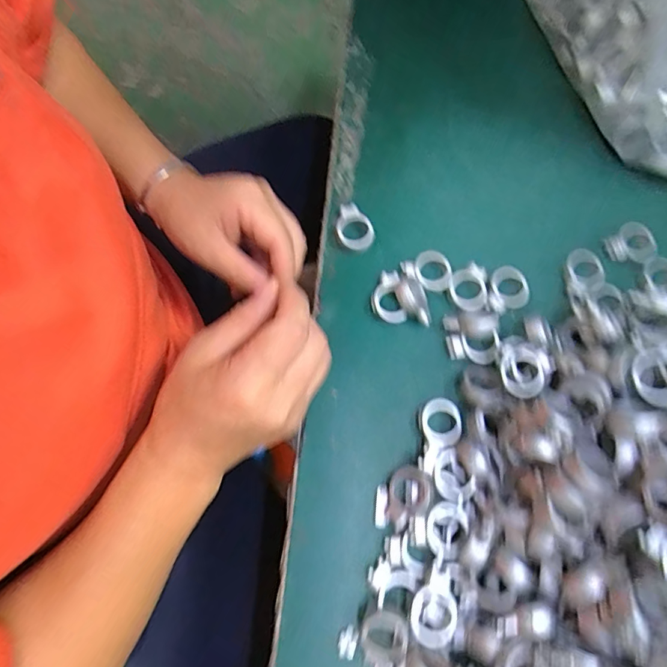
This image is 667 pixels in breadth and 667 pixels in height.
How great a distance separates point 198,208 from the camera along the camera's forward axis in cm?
29.4

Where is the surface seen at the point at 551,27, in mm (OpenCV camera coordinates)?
(193, -270, 393)

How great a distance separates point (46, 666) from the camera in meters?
0.214

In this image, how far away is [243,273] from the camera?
0.997 ft

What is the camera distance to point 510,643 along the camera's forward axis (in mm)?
222

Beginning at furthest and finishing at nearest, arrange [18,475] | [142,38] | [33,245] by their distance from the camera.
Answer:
[142,38] > [33,245] > [18,475]

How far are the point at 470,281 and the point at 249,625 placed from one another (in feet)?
1.083

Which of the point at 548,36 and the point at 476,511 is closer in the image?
the point at 476,511

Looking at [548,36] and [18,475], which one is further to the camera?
[548,36]

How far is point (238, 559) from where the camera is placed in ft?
1.283

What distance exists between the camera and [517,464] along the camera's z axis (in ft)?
0.825

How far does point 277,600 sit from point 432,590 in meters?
0.089

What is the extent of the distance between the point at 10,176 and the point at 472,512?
30.0 cm

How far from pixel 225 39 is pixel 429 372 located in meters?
1.667

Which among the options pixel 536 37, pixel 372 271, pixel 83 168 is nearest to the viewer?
pixel 83 168

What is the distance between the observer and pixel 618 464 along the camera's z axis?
8.87 inches

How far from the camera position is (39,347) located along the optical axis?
0.214 meters

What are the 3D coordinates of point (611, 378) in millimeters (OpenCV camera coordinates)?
(155, 25, 249)

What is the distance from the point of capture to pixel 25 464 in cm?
20.1

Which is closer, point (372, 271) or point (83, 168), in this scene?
point (83, 168)

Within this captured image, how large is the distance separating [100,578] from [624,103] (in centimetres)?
45.3

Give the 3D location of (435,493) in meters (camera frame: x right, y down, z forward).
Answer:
(0.060, 0.094, 0.261)

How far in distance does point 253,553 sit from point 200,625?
0.238 ft
